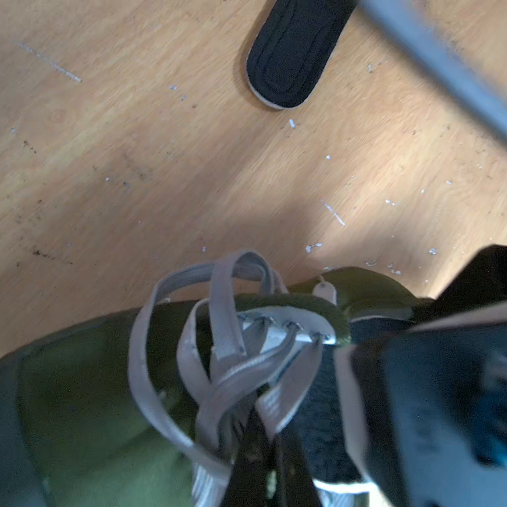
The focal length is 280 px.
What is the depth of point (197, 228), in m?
0.234
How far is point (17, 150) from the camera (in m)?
0.208
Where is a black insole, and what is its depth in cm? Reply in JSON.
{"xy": [303, 25], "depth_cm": 26.9}
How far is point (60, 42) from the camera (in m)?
0.225
